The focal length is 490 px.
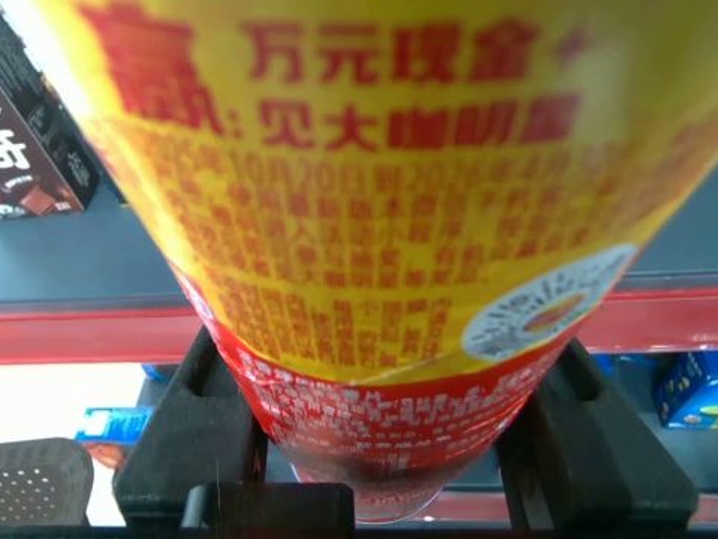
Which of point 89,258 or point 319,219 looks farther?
point 89,258

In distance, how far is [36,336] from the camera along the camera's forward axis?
31.7 cm

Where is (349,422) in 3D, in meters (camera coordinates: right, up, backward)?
(-0.001, -0.021, -0.065)

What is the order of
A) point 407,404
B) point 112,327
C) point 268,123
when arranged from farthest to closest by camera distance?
point 112,327
point 407,404
point 268,123

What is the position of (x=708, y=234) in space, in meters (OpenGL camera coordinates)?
(0.216, 0.022, -0.312)

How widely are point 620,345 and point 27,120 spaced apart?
41.3 cm

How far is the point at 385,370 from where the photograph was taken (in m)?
0.055

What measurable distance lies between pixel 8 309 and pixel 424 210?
0.368 m

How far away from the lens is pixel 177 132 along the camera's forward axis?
1.41 inches

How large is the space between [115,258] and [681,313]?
368 mm

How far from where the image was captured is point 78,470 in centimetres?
29.4

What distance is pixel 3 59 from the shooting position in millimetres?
302

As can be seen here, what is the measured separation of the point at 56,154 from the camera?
34.6 centimetres

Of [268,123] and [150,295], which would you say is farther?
[150,295]

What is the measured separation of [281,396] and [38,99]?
367 mm

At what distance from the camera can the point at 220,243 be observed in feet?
0.144

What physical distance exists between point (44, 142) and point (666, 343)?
433 mm

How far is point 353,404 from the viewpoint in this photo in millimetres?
61

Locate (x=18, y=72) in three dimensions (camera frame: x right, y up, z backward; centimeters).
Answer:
(-22.7, 13.1, -31.4)

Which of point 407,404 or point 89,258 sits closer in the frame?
point 407,404

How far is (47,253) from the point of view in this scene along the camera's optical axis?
350 mm

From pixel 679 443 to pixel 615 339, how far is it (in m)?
0.417

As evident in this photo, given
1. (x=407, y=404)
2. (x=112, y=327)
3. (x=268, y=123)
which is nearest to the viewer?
(x=268, y=123)
